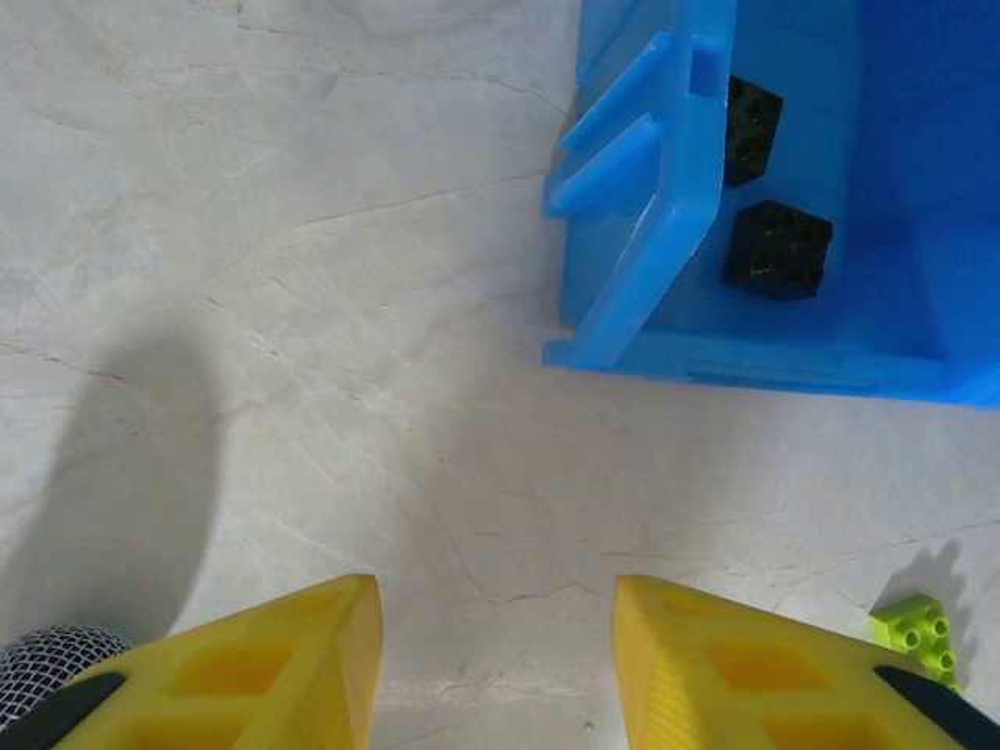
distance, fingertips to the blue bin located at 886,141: 0.260 metres
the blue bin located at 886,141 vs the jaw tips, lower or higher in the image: higher
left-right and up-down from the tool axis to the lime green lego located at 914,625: right by 0.188 metres, down by 0.146 metres
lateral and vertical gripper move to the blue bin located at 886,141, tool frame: right by 0.162 metres, up by 0.050 metres
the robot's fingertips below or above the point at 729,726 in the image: above
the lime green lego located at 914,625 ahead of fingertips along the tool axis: 0.126 metres
